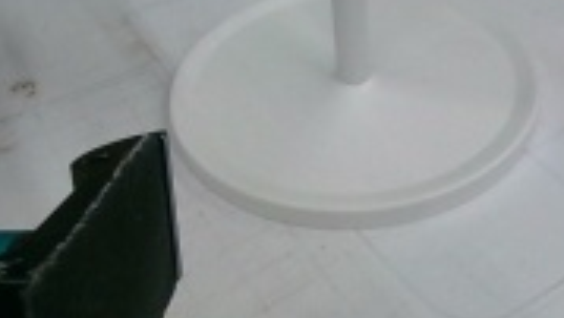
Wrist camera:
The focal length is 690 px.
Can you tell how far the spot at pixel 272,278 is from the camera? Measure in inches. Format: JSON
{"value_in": 12.0}
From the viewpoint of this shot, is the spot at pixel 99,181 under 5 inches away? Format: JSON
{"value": true}
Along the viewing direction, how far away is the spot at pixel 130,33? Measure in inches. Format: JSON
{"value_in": 18.5}
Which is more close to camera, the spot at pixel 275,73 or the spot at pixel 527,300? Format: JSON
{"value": "spot at pixel 527,300"}
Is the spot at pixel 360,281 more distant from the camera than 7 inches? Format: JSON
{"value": true}
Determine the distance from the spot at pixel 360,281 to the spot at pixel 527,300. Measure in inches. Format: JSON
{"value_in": 2.8}
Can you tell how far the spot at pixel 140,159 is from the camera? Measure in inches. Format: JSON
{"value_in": 3.6}
